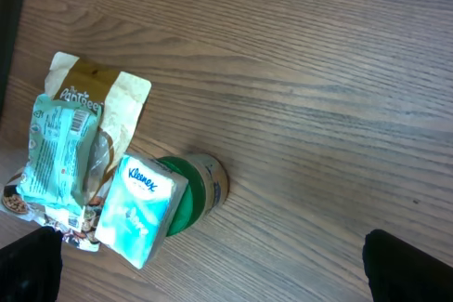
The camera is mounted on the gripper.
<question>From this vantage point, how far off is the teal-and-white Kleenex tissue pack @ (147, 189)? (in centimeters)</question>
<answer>about 22.3 cm</answer>
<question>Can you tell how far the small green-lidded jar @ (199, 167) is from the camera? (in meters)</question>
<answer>about 0.271 m</answer>
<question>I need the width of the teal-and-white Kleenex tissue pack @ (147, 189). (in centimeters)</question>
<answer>about 5.4 cm</answer>
